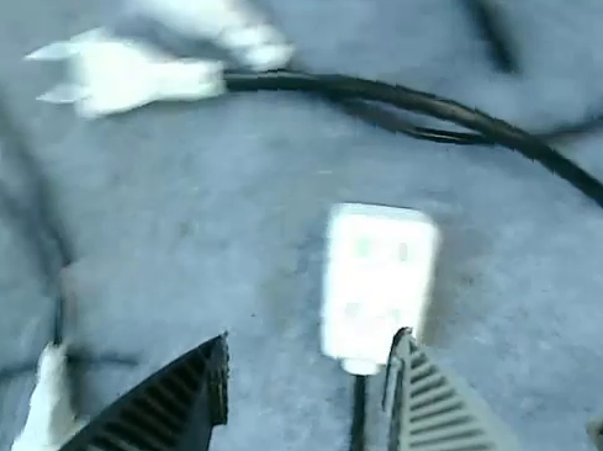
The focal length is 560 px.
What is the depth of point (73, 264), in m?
0.20
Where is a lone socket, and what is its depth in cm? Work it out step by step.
Position in the image: (380, 281)
Opposite edges: (322, 285), (429, 294)
Size in the image = √((429 − 322)² + (294 − 285)²) = 107 px
Physical size ≈ 3.3 cm
Distance = focal length × physical size ÷ size in the image = 560 × 3.3 ÷ 107 = 17.3 cm
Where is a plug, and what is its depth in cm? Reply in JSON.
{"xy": [116, 74], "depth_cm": 16.3}
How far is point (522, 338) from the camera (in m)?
0.19
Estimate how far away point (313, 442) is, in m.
0.22
